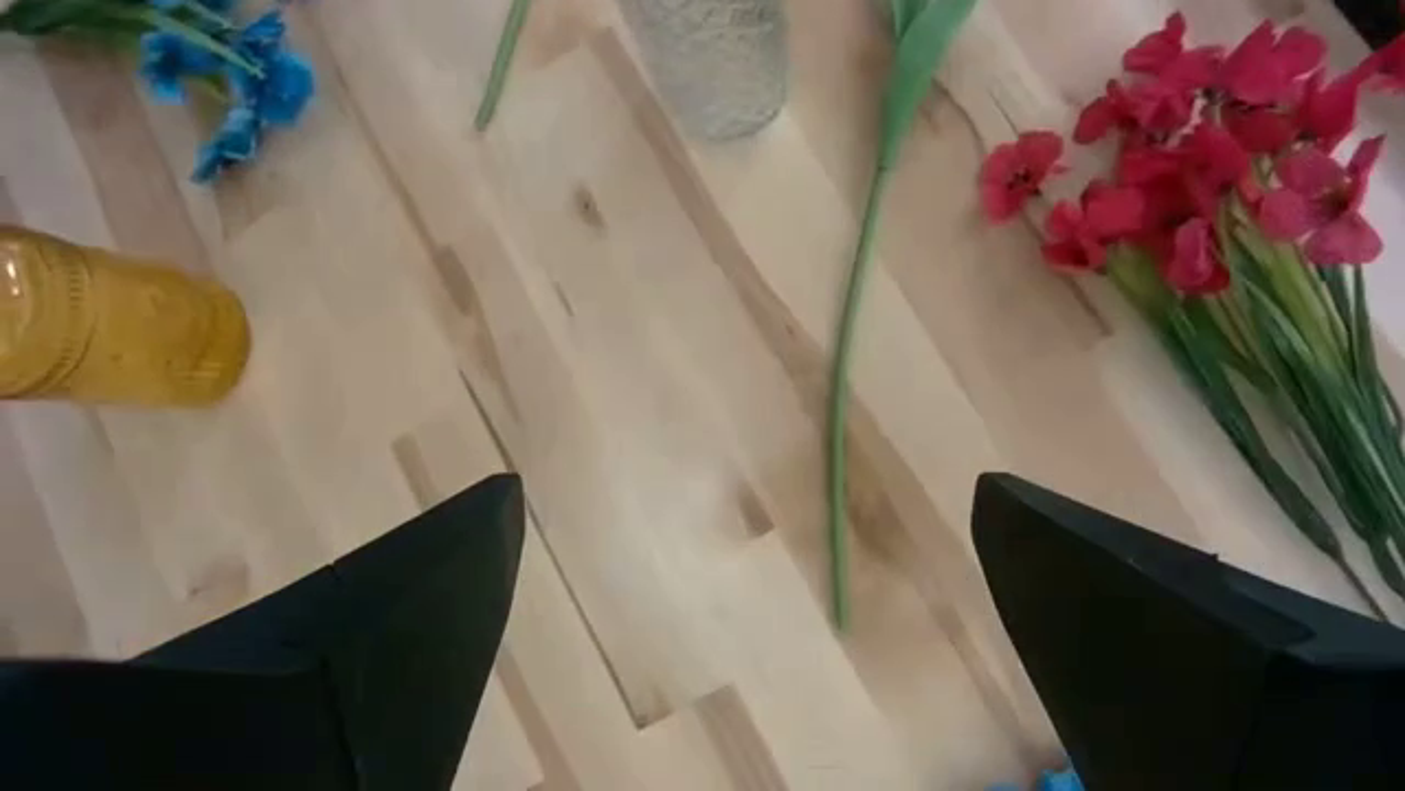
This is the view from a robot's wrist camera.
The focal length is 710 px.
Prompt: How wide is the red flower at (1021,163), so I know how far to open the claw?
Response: 0.9 inches

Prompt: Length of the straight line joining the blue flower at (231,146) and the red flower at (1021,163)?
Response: 13.7 inches

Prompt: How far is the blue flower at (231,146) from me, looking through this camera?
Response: 13.0 inches

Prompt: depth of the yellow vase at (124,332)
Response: 10.6 inches

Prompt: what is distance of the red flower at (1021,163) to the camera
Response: 10.6 inches

